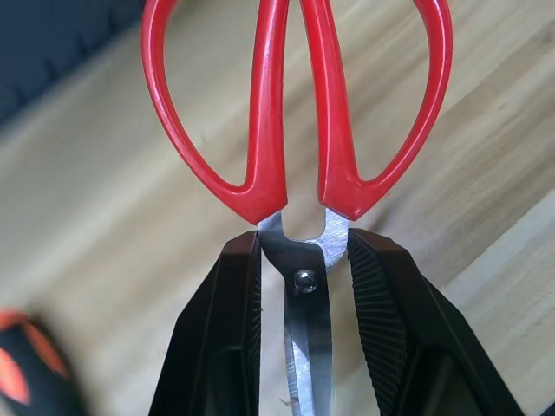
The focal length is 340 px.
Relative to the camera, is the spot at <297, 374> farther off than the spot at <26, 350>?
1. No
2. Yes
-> 1. No
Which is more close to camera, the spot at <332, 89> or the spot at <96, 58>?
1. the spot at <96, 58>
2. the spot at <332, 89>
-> 2. the spot at <332, 89>
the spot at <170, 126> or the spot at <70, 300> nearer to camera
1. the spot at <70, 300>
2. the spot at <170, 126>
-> 2. the spot at <170, 126>
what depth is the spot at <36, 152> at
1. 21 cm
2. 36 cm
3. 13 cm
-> 1. 21 cm
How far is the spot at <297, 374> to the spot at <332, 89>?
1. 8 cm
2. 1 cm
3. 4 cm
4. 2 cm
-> 1. 8 cm
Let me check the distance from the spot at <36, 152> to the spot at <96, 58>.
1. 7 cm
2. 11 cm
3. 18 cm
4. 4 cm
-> 1. 7 cm
